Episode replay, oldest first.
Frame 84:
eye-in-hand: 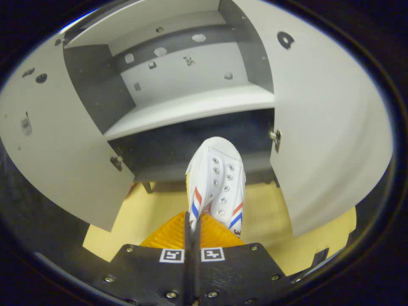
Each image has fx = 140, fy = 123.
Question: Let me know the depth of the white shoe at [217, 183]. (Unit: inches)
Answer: About 5.3 in

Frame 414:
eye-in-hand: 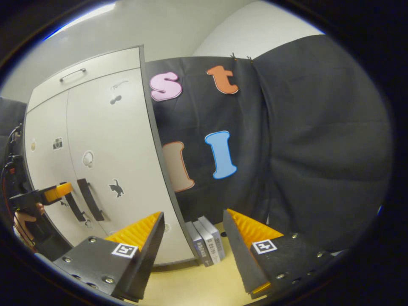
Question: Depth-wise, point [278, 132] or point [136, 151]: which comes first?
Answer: Point [136, 151]

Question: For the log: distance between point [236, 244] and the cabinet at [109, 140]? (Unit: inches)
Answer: About 14.4 in

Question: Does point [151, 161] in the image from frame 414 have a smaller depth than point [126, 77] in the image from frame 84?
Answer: Yes

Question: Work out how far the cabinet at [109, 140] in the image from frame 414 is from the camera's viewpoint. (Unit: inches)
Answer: About 11.6 in

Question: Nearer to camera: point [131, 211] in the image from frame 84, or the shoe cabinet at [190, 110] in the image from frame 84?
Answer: The shoe cabinet at [190, 110] in the image from frame 84

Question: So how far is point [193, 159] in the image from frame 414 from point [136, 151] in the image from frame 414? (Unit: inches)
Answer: About 16.2 in

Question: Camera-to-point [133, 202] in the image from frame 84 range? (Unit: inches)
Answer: About 19.0 in

